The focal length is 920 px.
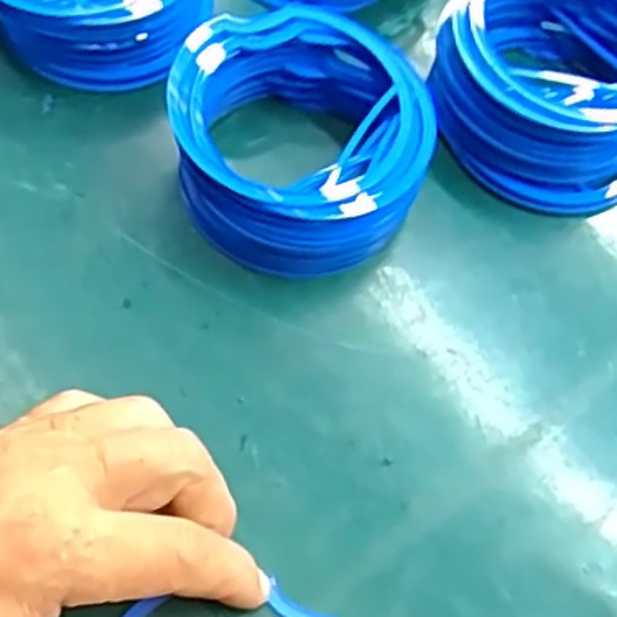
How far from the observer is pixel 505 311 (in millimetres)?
374

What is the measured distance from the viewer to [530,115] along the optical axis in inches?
15.36

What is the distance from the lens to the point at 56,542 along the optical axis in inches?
9.49

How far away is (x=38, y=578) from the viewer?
0.239 metres

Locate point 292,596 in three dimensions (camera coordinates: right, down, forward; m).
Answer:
(-0.005, 0.097, 0.304)

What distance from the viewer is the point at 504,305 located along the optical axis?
376 mm

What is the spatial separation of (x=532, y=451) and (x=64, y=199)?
20.7 cm

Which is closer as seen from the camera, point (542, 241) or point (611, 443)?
point (611, 443)

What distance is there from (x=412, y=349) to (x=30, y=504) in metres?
0.167

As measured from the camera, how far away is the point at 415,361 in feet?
1.165

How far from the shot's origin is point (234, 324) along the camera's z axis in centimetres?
35.5

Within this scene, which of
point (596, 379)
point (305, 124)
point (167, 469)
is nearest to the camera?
point (167, 469)

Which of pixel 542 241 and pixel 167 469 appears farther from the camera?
pixel 542 241

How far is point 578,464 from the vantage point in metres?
0.343

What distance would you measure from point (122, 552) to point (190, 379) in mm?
100

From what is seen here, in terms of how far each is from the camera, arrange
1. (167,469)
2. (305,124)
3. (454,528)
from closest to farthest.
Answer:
1. (167,469)
2. (454,528)
3. (305,124)

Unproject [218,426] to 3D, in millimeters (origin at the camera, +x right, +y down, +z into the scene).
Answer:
(-33, 44, 334)

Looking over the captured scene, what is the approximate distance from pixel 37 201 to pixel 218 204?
0.075 m

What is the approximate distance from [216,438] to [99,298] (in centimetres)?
7.1

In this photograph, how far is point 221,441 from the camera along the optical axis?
331 mm

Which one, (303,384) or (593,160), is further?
(593,160)

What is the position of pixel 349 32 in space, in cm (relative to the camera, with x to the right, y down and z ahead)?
(1.6, -11.0, 38.0)

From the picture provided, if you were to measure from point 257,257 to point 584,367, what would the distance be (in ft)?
0.443
